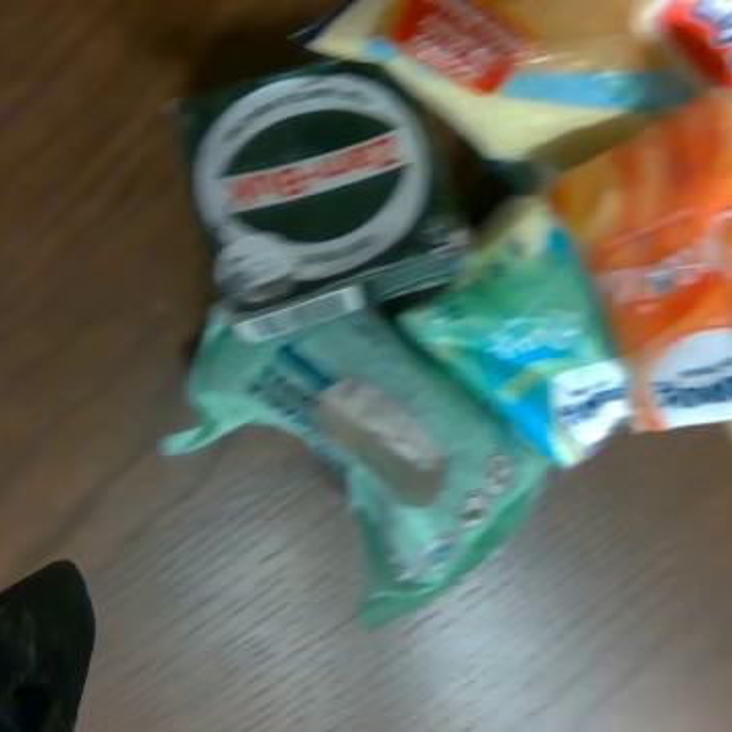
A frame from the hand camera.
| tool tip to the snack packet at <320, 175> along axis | 10 cm. |
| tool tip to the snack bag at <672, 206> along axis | 9 cm. |
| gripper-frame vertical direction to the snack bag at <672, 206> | Up. |
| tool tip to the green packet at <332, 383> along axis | 9 cm. |
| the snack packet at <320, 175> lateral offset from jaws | 2 cm to the left. |
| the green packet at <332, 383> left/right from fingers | 2 cm to the left. |
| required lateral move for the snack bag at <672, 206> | Right. |
